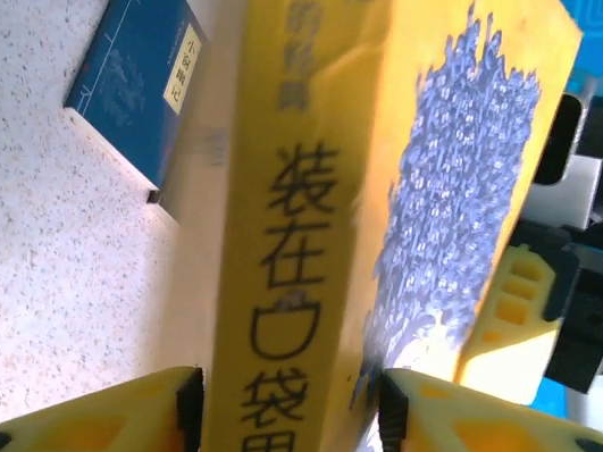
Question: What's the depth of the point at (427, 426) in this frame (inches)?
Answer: 2.6 inches.

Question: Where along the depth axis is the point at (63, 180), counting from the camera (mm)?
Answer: 309 millimeters.

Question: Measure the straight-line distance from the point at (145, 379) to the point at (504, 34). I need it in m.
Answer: 0.100 meters.

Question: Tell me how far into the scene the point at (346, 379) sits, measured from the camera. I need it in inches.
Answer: 2.8 inches.

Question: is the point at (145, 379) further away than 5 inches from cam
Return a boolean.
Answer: False

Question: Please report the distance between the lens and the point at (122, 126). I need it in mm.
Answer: 358 millimeters.

